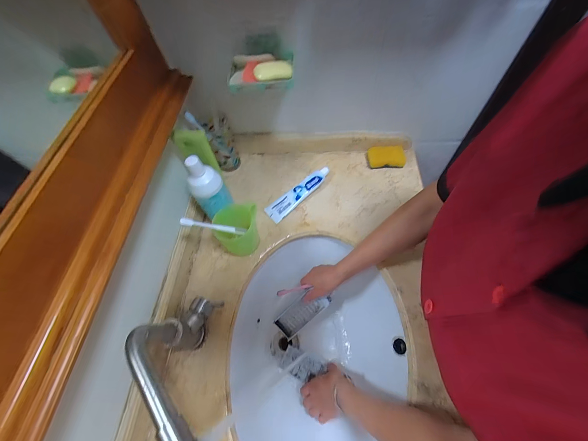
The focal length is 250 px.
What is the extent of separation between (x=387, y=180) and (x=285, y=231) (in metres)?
0.301

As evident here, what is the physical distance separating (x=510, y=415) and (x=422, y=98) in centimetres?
60.5

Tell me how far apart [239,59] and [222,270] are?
0.438 m

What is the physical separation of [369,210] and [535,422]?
46.6cm

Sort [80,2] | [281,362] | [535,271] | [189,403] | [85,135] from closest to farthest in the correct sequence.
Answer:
[535,271], [85,135], [80,2], [189,403], [281,362]

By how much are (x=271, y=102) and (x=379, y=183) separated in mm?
332

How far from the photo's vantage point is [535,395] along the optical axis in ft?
0.630

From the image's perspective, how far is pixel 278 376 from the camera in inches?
23.14

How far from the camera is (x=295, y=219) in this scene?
62.3 cm

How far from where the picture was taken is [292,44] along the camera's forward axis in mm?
548

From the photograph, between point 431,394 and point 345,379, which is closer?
point 431,394

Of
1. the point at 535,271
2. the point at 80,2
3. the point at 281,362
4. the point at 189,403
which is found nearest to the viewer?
the point at 535,271

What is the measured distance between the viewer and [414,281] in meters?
0.510

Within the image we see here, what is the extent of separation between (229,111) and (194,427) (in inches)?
25.30

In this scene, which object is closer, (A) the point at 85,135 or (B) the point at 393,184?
(A) the point at 85,135

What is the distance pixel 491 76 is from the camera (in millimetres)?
562

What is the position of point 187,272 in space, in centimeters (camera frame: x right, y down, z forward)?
(-24.1, 11.7, 57.0)

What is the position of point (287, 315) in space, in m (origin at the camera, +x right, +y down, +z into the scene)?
(-0.017, 0.242, 0.640)

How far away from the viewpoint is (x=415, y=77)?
0.534m

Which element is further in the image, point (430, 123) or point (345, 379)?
point (430, 123)

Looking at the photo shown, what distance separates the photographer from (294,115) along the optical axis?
0.618 metres

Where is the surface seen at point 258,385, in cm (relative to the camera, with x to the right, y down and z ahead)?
(-7.8, 36.8, 56.5)

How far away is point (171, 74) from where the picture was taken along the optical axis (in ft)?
1.567
